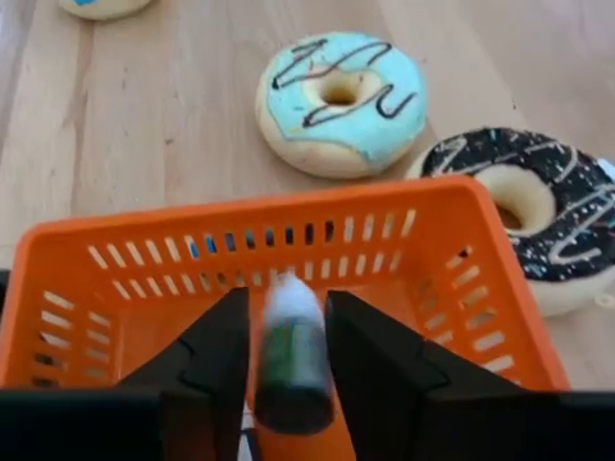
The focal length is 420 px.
lateral offset of the orange basket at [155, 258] from the gripper fingers in mm? Tell me briefly. Answer: Estimate: 43 mm left.
Along the line the hand is pointing, how far ahead of the fingertips does the orange basket lie in mm? Answer in a sentence. Answer: That'd be 42 mm.
How far away is the white-capped marker from the hand's fingertips in mm? Tell me briefly. Answer: roughly 17 mm
